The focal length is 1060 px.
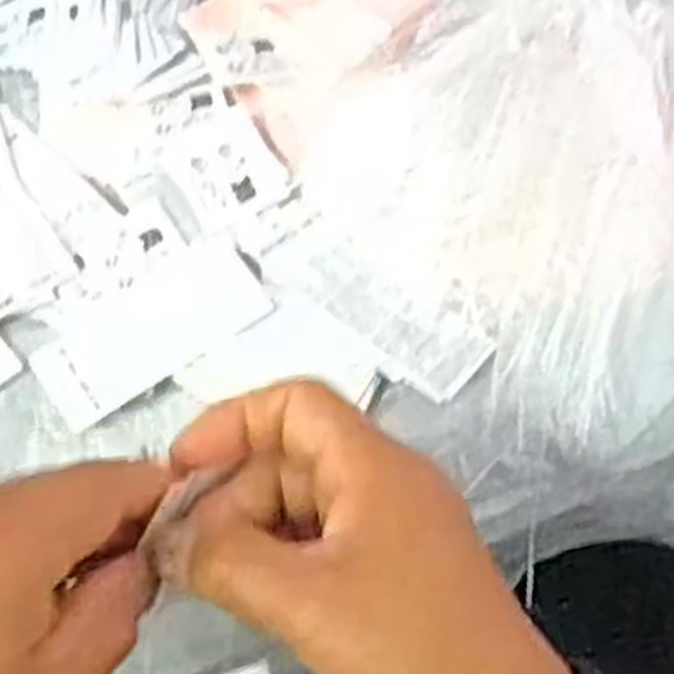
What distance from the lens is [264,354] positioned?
0.430 meters

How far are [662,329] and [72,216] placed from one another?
0.836ft

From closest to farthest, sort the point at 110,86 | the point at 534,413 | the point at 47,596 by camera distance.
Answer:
the point at 47,596 → the point at 534,413 → the point at 110,86

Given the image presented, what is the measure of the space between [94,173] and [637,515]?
1.048 feet

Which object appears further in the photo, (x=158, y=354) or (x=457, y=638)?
(x=158, y=354)

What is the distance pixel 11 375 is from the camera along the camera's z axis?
0.437m

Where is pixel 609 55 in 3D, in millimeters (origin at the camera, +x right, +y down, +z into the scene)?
(112, -114, 464)

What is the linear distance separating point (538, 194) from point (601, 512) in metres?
0.191

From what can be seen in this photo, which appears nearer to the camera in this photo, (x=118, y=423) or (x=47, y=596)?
(x=47, y=596)

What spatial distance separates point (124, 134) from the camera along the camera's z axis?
0.489 m

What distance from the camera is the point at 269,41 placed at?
50.9 centimetres

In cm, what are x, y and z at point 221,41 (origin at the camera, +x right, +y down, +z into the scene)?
(-5.3, -13.3, 50.5)

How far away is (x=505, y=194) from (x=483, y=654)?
0.229 m

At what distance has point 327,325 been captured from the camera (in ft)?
1.433

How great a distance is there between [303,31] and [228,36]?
0.035m

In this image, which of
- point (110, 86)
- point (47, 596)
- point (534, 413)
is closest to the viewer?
point (47, 596)

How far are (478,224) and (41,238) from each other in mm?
187

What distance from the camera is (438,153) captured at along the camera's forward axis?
0.459 meters

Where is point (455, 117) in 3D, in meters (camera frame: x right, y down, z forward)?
(0.049, -0.090, 0.462)

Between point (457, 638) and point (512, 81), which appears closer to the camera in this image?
point (457, 638)

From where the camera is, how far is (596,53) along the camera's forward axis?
1.523ft

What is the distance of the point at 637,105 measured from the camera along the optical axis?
1.502 ft

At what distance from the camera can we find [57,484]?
0.929ft
